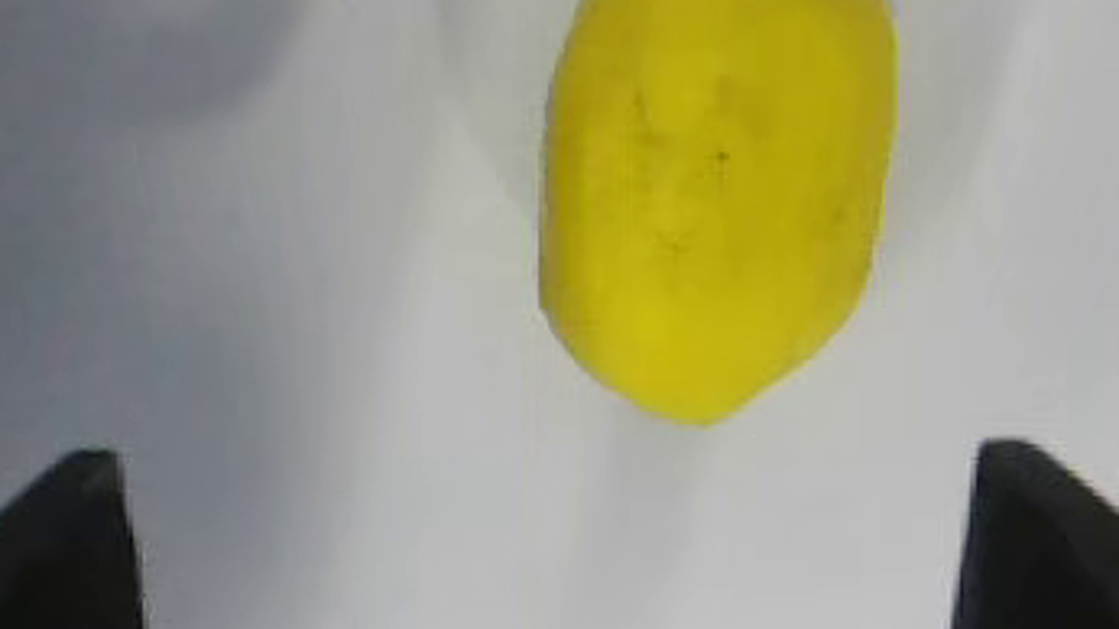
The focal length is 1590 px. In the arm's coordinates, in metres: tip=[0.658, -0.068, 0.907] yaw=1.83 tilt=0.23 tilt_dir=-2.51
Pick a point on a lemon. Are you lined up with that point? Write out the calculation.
Lemon: pixel (721, 154)
Spot straight below the gripper: (583, 287)
Offset right in the picture ≈ 0.017 m
Offset up in the picture ≈ 0.017 m
Picture right, in the arm's axes = (cos(yaw), sin(yaw)) = (cos(1.83), sin(1.83)) = (-0.256, 0.967)
Picture up, in the arm's axes = (-sin(yaw), cos(yaw)) = (-0.967, -0.256)
Move = offset right × picture right + offset up × picture up = 0.017 × (-0.256, 0.967) + 0.017 × (-0.967, -0.256) = (-0.021, 0.012) m
New position = tip + move = (0.658, -0.068) + (-0.021, 0.012) = (0.637, -0.056) m
Distance to move = √((-0.021)² + 0.012²) = 0.024 m
Lined up (within 0.02 m)? 0.024 ≥ 0.02, so no
